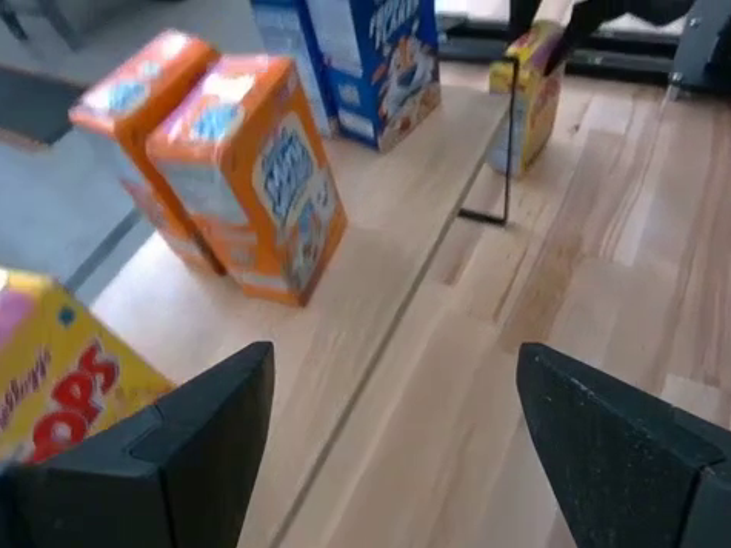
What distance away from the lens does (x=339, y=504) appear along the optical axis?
1.215ft

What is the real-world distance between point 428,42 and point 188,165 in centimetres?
20.4

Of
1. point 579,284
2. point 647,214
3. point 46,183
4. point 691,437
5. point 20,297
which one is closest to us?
point 691,437

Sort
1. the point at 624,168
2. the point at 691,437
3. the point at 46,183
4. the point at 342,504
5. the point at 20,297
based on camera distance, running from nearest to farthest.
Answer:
1. the point at 691,437
2. the point at 20,297
3. the point at 342,504
4. the point at 624,168
5. the point at 46,183

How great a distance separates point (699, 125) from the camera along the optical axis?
523 mm

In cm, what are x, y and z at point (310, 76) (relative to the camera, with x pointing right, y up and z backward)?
(-3.8, 13.5, -33.9)

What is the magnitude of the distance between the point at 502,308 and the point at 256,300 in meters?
0.230

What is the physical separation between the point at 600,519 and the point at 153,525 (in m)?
0.065

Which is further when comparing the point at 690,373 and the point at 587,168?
the point at 587,168

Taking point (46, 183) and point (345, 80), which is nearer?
point (345, 80)

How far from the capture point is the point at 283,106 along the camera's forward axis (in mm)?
239

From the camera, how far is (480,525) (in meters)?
0.345

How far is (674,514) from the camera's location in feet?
0.202

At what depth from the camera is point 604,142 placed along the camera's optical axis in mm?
534

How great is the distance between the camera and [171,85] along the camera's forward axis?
245 mm

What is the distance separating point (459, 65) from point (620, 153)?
24.6 cm

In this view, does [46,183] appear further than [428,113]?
Yes

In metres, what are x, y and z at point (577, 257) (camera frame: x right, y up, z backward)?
(0.194, 0.015, -0.457)

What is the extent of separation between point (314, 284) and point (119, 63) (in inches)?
117.48

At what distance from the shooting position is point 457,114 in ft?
1.236

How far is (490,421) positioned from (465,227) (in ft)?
0.652

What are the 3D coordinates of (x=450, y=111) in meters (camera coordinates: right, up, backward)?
(0.064, 0.123, -0.381)

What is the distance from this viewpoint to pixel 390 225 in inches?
12.77
